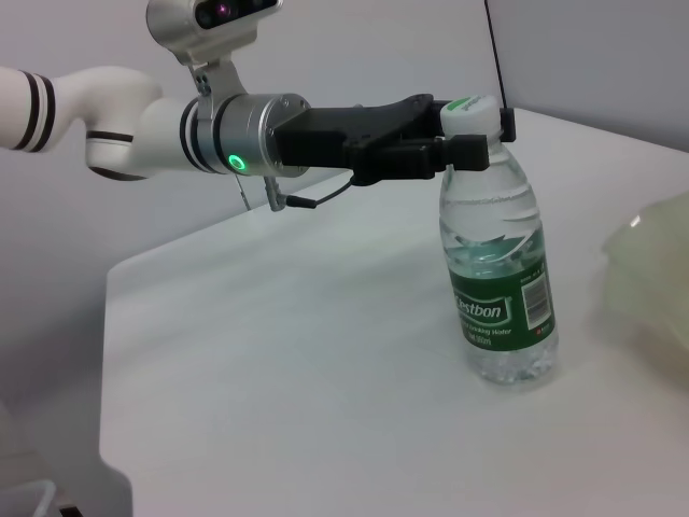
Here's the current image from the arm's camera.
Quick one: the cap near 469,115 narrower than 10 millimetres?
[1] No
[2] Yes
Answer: 1
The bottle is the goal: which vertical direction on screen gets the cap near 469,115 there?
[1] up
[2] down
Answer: 2
